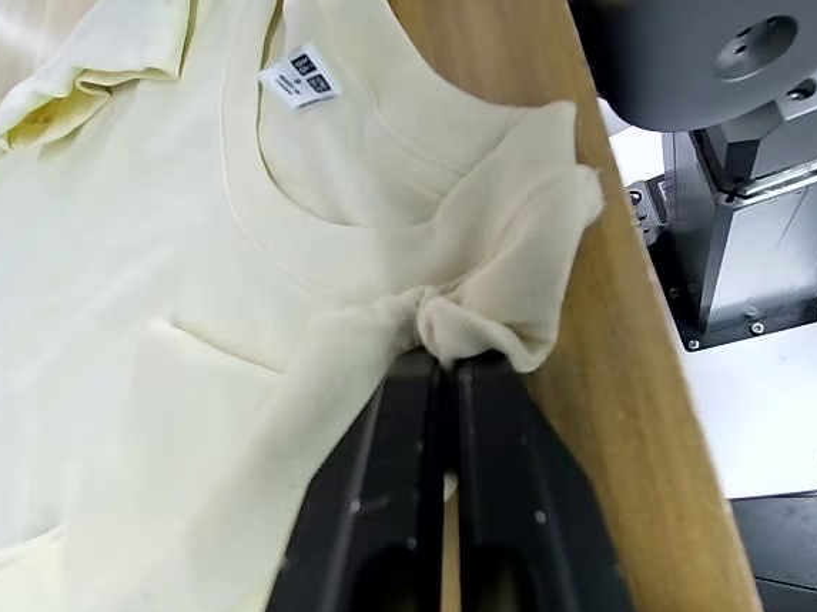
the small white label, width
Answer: I'd say 17 millimetres.
